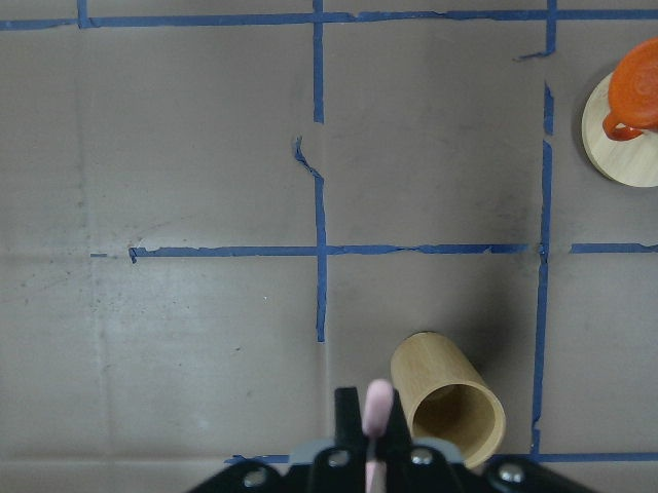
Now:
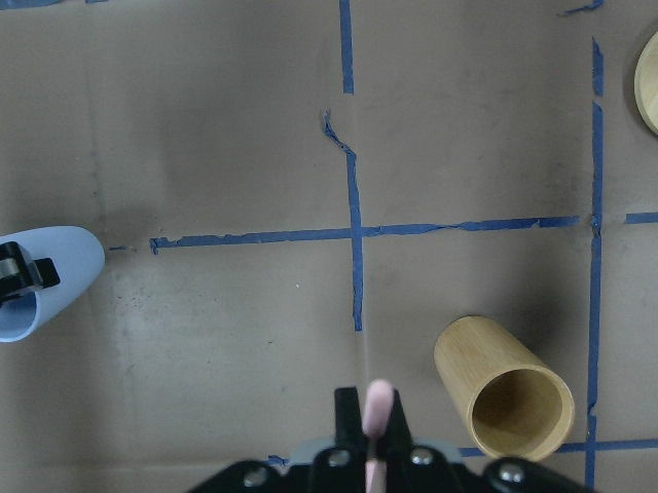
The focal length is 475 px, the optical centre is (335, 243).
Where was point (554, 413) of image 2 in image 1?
[488, 426]
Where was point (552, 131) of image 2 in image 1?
[505, 165]
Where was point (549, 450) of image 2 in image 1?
[481, 459]
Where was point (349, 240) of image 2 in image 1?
[314, 258]
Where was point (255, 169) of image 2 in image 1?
[230, 188]
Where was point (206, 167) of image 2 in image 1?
[184, 184]
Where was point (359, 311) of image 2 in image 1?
[322, 324]
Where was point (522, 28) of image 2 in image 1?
[481, 69]
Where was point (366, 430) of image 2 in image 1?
on the gripper
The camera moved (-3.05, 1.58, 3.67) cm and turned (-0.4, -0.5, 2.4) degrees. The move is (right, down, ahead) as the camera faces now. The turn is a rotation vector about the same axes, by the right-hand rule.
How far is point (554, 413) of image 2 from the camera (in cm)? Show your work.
Match in image 1: (488, 426)
Lens distortion: small
Corrected for the turn = (488, 426) rotated by (0.4, 0.5, -2.4) degrees = (500, 416)
Parallax in x = 500 - 554 = -54 px
Pixels from centre = 500 - 335 = 165 px
Depth = (focal length × move right - pixels from centre × move ahead) / parallax = (475 × (-3.05) - 165 × 3.67) / (-54) = (-1448.75 - 605.55) / (-54) = -2054.3 / (-54) = 38.0 cm
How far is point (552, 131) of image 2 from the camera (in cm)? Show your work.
Match in image 1: (505, 165)
Lens distortion: small
Corrected for the turn = (505, 165) rotated by (0.4, 0.5, -2.4) degrees = (506, 154)
Parallax in x = 506 - 552 = -46 px
Pixels from centre = 506 - 335 = 171 px
Depth = (focal length × move right - pixels from centre × move ahead) / parallax = (475 × (-3.05) - 171 × 3.67) / (-46) = (-1448.75 - 627.57) / (-46) = -2076.32 / (-46) = 45.1 cm
